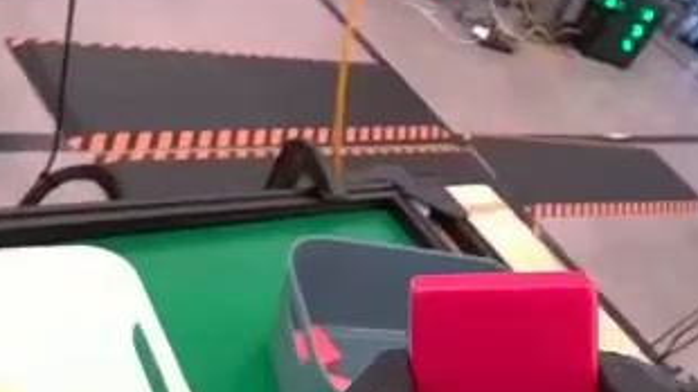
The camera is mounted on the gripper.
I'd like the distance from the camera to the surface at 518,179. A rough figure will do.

273 centimetres

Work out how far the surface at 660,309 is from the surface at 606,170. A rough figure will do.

90 centimetres

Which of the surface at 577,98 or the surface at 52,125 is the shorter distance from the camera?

the surface at 52,125

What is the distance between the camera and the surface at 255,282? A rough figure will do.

54 centimetres

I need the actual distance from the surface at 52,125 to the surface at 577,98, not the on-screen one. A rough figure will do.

260 centimetres

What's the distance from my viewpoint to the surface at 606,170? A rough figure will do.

314 centimetres

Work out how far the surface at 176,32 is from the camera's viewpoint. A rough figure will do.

256 centimetres

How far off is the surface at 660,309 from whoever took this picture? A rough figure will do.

239 centimetres

